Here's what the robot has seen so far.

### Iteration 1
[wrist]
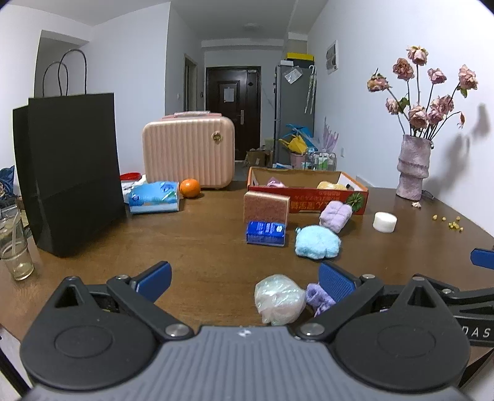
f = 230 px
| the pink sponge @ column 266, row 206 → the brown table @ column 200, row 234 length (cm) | 15.2 |
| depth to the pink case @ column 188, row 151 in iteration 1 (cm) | 70.1 |

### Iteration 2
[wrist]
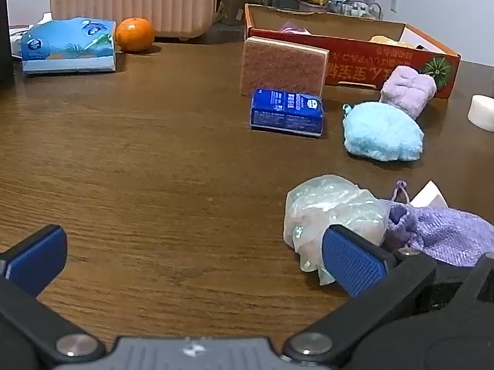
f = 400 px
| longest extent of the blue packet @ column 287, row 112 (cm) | 7.5 |
